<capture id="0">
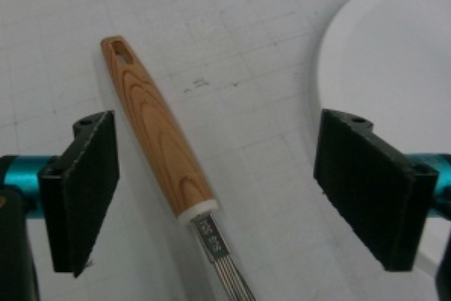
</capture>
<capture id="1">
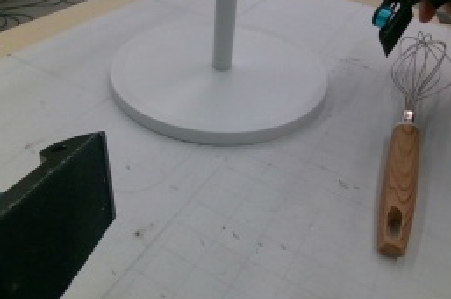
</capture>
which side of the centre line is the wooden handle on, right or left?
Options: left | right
right
